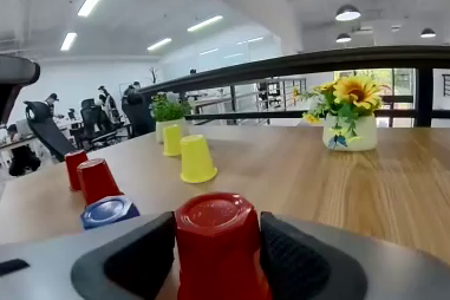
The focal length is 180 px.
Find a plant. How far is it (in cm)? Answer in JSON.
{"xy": [163, 109], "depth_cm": 62.9}
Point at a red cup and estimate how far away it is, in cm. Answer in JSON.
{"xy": [223, 292], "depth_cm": 8.2}
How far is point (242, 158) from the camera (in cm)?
40.0
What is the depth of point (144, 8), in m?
3.998
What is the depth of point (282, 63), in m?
0.663
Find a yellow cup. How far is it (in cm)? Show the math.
Position in the image: (197, 163)
Endpoints: (182, 158), (212, 158)
Apparent size = 212 - 182 = 30 px
Actual size: about 5.5 cm
Depth = focal length * actual size / apparent size = 180 * 5.5 / 30 = 33.0 cm
